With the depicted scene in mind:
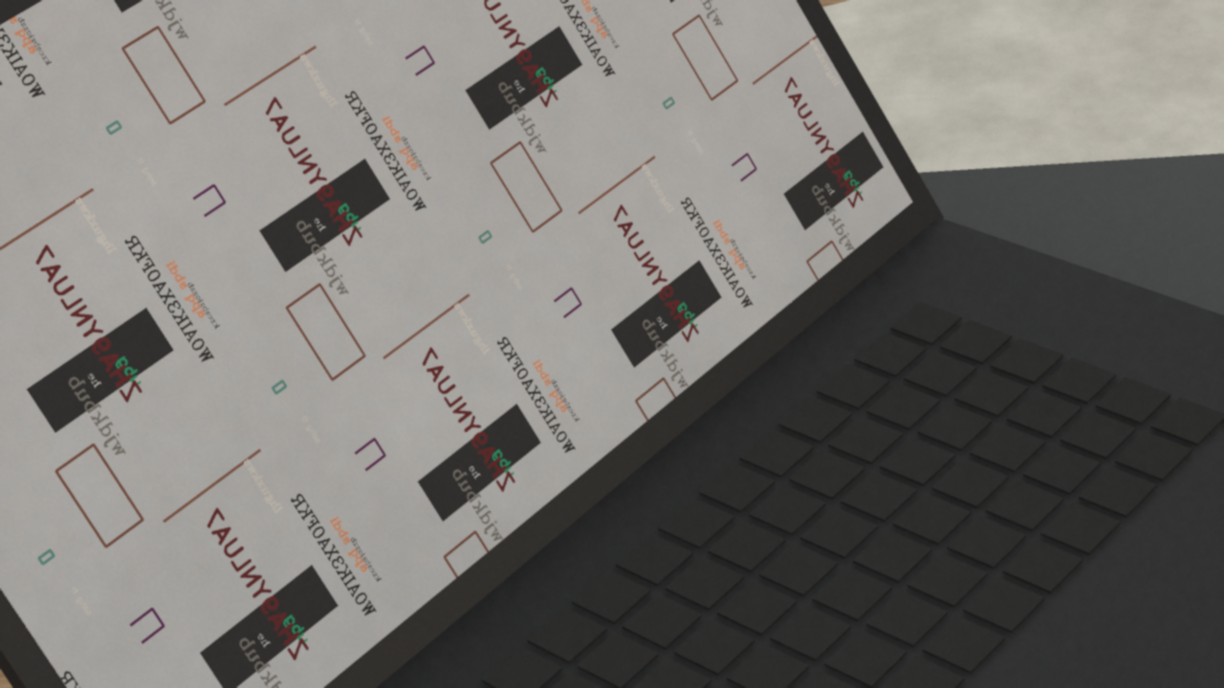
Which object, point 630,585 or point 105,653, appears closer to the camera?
point 105,653

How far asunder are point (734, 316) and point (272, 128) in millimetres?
166

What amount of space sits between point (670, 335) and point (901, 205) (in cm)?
10.8

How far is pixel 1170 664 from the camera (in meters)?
0.733

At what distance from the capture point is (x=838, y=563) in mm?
783

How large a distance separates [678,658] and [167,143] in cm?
20.0

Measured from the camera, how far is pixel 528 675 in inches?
29.97

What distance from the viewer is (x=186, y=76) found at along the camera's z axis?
76.5 cm

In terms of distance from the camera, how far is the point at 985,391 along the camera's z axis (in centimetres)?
83.5

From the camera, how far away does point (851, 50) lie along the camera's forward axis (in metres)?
1.713

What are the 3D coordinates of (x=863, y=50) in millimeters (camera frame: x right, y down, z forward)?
(156, -183, 1711)

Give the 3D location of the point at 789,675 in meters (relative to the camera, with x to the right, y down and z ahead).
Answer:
(0.048, 0.090, 0.747)

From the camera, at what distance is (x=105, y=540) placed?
728 millimetres

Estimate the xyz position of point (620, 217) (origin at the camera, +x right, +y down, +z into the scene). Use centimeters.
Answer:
(0.2, -3.9, 84.1)

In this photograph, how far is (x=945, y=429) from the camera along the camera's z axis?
0.823 meters

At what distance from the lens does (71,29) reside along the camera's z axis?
0.747m

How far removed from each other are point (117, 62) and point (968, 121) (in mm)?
943

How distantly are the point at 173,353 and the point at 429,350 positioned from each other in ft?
0.265

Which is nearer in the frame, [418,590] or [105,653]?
[105,653]

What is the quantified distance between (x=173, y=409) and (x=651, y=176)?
0.595ft
